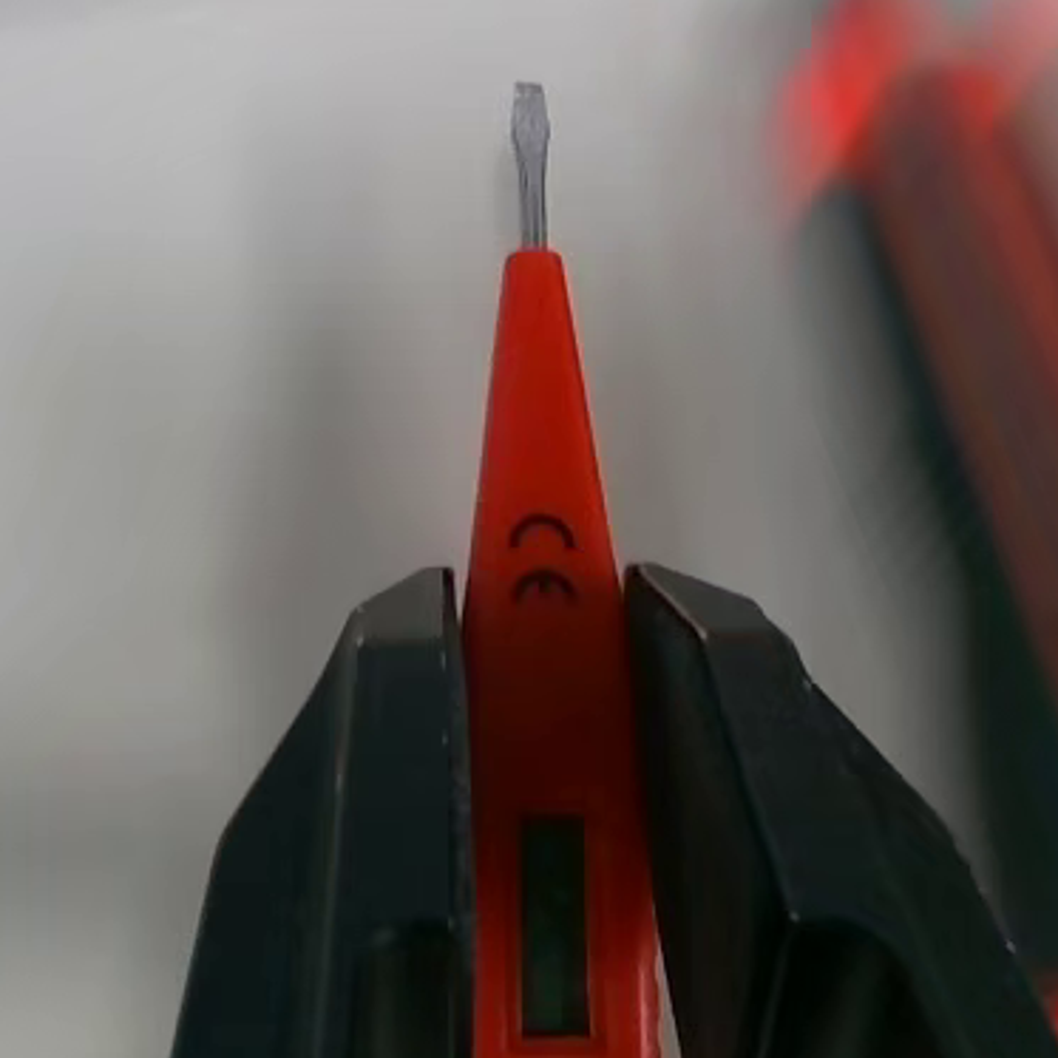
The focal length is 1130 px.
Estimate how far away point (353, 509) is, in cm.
11.8
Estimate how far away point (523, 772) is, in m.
0.086
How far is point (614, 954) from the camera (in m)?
0.082
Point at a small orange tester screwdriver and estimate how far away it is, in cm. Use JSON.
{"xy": [537, 432], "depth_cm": 10.0}
